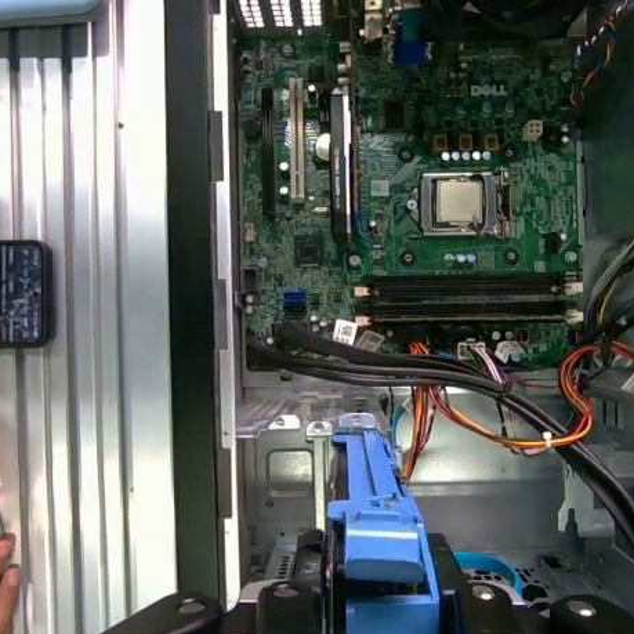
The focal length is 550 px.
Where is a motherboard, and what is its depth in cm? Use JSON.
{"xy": [430, 178], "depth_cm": 38.9}
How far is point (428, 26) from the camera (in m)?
0.330
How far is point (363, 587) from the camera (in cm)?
12.2
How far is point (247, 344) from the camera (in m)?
0.377
